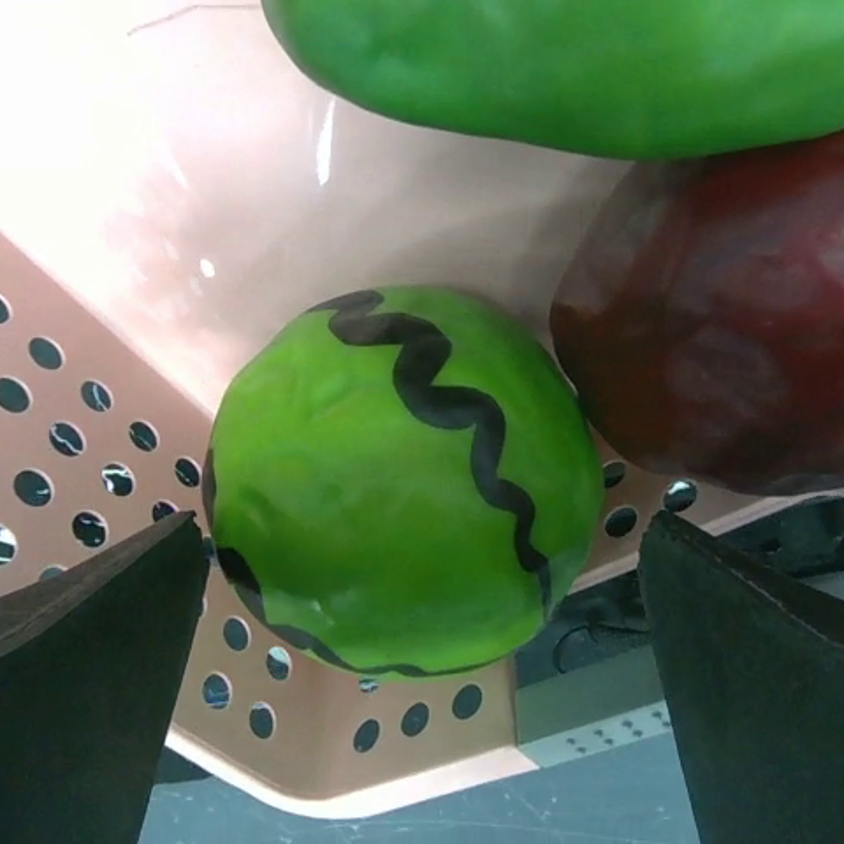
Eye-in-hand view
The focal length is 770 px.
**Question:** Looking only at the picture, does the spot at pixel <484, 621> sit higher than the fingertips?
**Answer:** no

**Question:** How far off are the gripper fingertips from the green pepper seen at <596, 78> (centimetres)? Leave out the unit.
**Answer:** 8.8

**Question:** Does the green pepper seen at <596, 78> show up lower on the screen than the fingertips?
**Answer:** no

